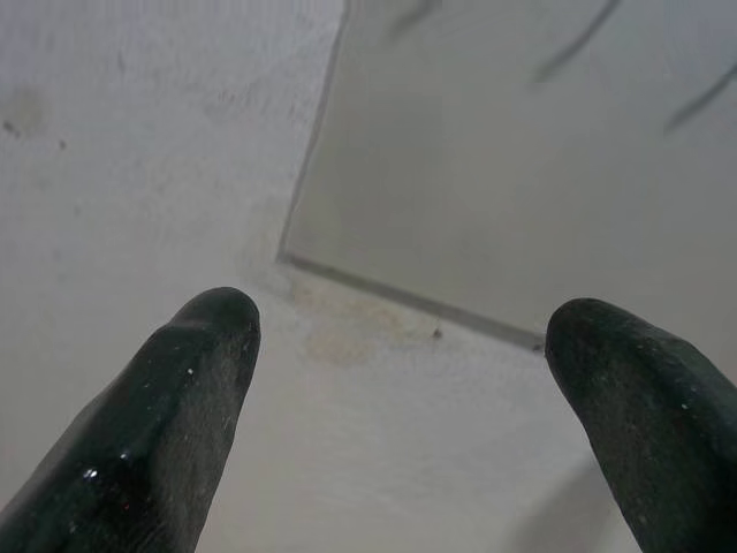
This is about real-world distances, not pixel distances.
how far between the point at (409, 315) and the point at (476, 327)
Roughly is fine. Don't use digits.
thirty-seven millimetres
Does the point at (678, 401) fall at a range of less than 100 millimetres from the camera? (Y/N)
Y
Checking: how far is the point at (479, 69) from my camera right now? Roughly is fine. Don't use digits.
two hundred twelve millimetres
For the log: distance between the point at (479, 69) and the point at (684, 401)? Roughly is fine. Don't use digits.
one hundred eighty-five millimetres
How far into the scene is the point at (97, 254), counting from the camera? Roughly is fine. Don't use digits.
two hundred sixty-two millimetres
